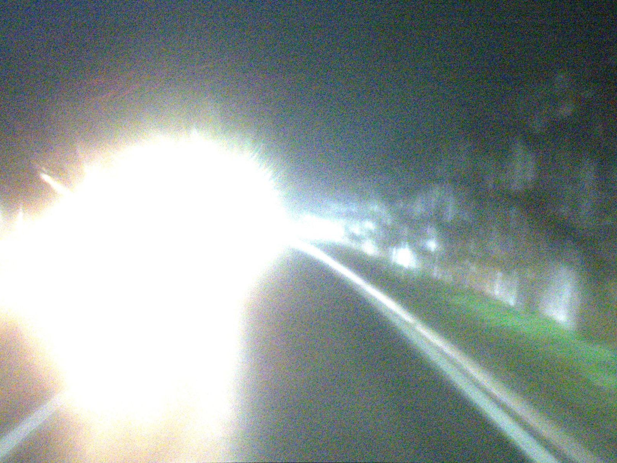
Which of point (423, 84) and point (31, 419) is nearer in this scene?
point (31, 419)

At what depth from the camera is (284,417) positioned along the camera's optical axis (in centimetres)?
968

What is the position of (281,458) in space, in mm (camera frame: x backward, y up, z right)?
(-8285, -1411, -168)

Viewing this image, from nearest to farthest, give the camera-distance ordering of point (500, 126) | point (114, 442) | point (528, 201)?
point (114, 442) → point (528, 201) → point (500, 126)

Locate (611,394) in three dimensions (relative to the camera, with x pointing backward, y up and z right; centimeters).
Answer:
(-969, -119, 222)

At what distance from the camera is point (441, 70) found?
50946 mm

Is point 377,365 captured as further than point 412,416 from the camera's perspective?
Yes

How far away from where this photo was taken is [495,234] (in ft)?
65.6

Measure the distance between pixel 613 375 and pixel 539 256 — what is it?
612 centimetres

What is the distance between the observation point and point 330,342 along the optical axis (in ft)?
50.6

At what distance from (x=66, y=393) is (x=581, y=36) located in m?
23.6

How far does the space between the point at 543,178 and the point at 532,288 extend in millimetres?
1404

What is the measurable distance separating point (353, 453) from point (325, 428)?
0.90 m

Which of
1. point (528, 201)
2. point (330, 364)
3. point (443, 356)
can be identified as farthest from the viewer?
point (528, 201)

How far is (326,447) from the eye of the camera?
28.2 ft

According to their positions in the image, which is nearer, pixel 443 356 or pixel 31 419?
pixel 31 419

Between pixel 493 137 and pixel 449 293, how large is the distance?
287 centimetres

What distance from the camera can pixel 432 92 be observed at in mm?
59534

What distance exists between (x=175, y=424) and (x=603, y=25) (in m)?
23.2

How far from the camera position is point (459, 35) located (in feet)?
162

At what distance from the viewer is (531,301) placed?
1591 cm

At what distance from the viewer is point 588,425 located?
8.72 meters

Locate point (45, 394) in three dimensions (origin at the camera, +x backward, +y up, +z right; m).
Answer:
(-10.64, -1.30, -2.12)
